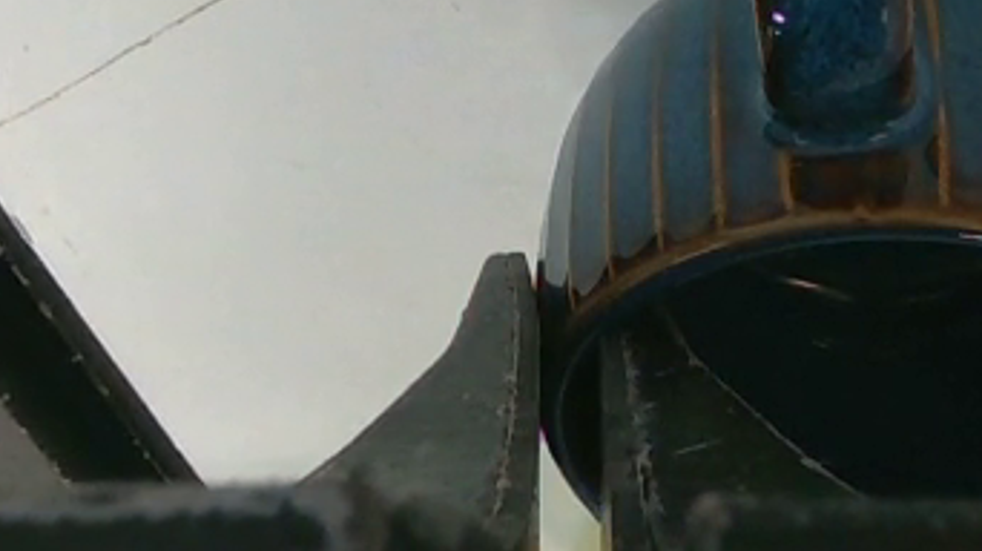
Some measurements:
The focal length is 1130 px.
The distance from the fingertips to the mug is 6.5 cm.
